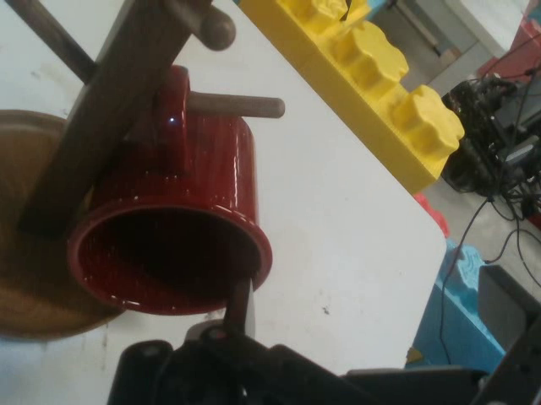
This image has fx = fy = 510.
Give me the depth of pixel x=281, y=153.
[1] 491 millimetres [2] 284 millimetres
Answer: [1] 491 millimetres
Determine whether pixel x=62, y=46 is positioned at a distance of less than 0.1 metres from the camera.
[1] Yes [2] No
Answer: [2] No
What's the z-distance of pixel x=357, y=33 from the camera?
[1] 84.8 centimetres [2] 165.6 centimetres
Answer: [1] 84.8 centimetres
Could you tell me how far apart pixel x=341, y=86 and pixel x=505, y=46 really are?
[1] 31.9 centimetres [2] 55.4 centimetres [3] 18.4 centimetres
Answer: [2] 55.4 centimetres
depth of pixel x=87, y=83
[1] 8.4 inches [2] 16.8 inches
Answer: [1] 8.4 inches
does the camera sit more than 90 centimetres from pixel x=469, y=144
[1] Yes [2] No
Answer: [1] Yes
